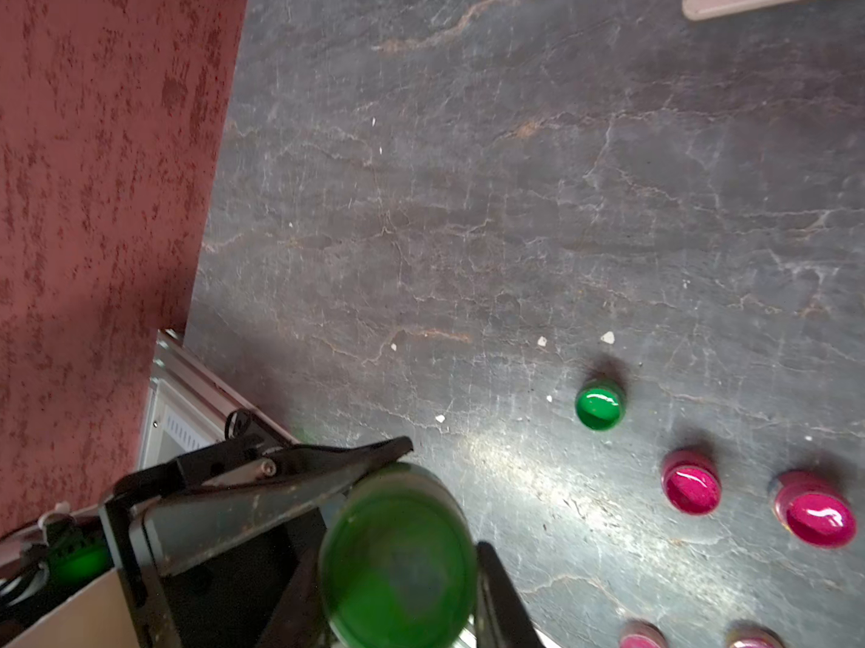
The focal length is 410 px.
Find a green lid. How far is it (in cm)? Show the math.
Pixel: (398, 562)
Edges: (330, 527), (469, 614)
Size in pixels = √((469 - 330)² + (614 - 527)²) = 164 px
True size ≈ 3.2 cm
Distance = focal length · true size / size in pixels = 410 · 3.2 / 164 = 8.0 cm
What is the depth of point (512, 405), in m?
0.350
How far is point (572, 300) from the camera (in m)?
0.321
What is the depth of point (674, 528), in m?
0.294
